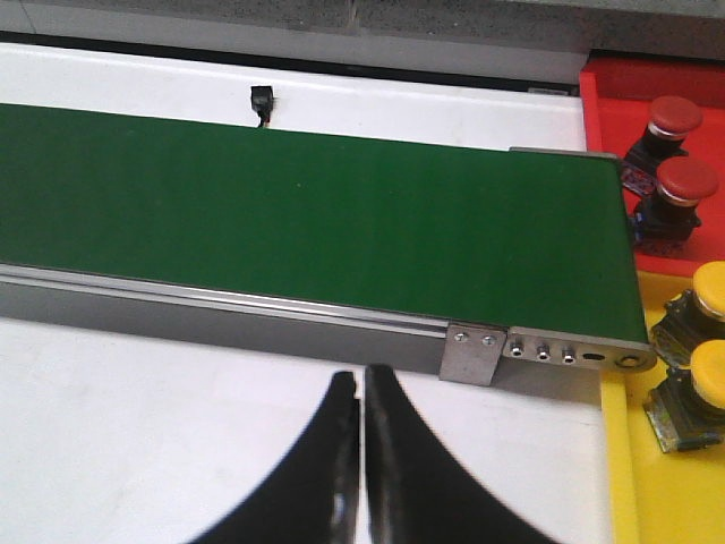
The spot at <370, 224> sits 14.2 in from the camera.
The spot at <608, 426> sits 12.7 in from the camera.
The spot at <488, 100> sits 21.5 in from the camera.
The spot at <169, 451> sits 13.6 in from the camera.
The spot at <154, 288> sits 13.4 in from the camera.
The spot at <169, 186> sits 15.2 in from the camera.
